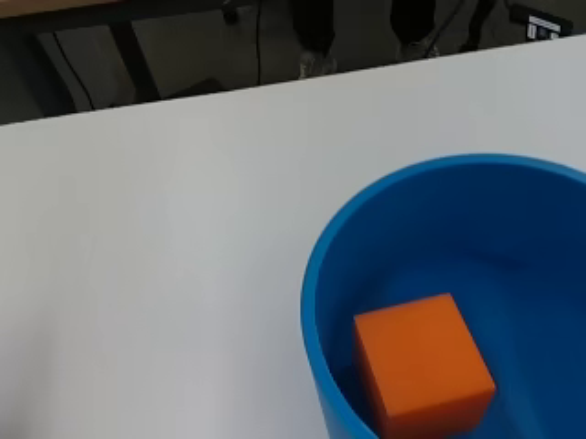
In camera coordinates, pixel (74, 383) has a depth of 34.9 centimetres.
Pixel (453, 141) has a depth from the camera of 43.7 centimetres.
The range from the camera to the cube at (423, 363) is 26.4 centimetres.
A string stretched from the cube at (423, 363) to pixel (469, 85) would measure 29.2 centimetres.
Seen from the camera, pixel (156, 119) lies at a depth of 49.9 centimetres.
